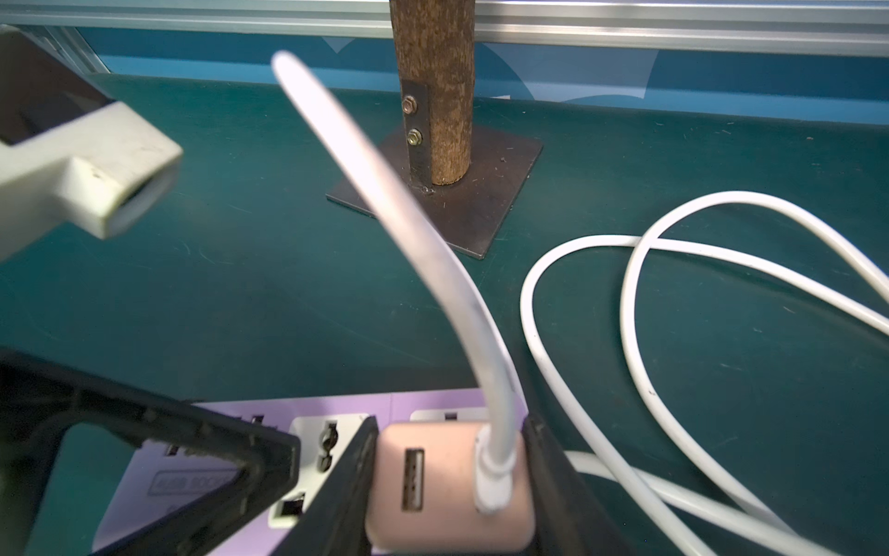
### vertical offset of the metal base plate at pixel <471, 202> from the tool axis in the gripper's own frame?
2.1 centimeters up

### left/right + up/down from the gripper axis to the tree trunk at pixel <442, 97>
0.8 centimeters left, 8.5 centimeters up

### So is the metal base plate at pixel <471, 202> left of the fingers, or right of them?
right

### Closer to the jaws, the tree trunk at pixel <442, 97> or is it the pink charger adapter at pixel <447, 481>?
the pink charger adapter

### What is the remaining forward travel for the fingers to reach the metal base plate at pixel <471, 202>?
16.2 centimeters

